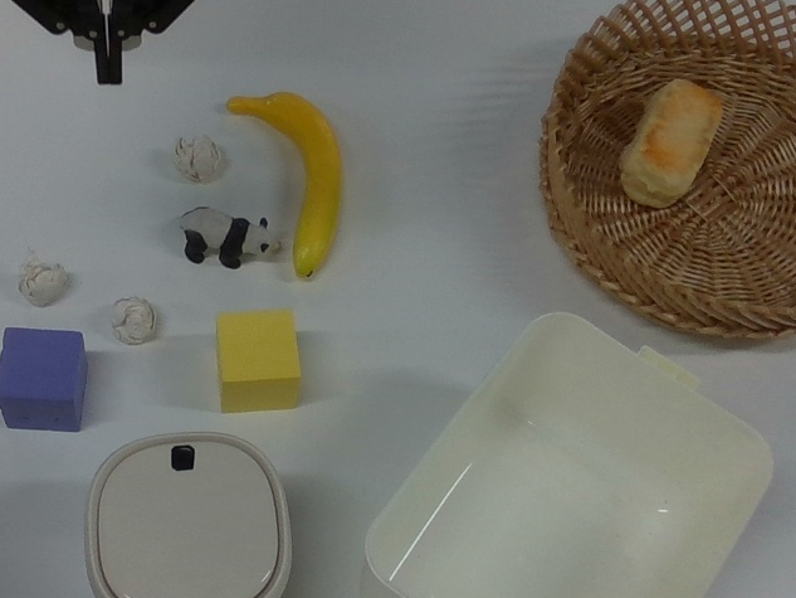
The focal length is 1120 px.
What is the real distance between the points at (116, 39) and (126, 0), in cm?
3.6
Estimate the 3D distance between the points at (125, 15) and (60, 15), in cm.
3.6
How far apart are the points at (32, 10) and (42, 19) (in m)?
0.008
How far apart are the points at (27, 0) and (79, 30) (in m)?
0.035
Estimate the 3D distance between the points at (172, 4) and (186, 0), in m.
0.008
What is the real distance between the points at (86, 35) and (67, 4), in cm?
2.0
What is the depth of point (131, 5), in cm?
61.3
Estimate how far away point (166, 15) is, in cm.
62.8
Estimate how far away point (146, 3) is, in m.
0.633
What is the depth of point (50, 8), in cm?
61.8
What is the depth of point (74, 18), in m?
0.631
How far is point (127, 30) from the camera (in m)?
0.635
